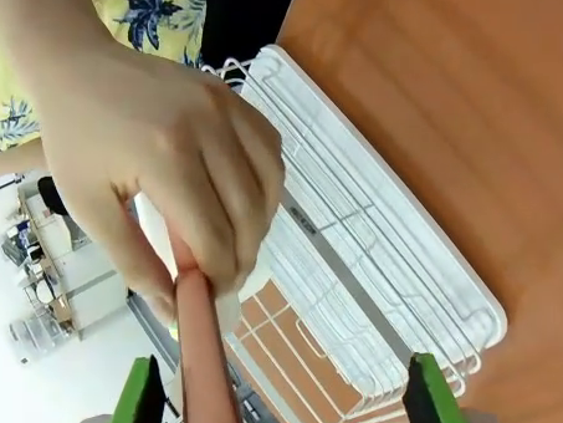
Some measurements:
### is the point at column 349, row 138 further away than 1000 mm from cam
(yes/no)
No

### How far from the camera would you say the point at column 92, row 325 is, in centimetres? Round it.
452 cm

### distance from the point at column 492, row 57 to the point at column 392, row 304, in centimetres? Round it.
27 cm

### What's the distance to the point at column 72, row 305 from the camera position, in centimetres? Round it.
433 cm

